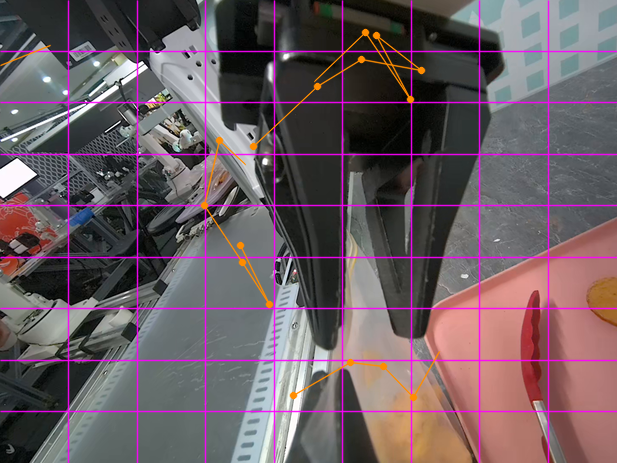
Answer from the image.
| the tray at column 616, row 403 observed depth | 17.9 cm |
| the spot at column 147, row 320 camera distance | 67.3 cm |
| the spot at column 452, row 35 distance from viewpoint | 9.6 cm |
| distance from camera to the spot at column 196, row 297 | 61.9 cm |
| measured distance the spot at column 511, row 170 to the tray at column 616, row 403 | 29.3 cm |
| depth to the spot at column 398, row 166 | 11.6 cm |
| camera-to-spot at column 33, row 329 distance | 76.0 cm |
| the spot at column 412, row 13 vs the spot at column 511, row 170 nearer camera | the spot at column 412, row 13 |
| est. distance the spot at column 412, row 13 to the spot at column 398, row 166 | 4.9 cm |
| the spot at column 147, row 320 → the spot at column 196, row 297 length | 14.9 cm |
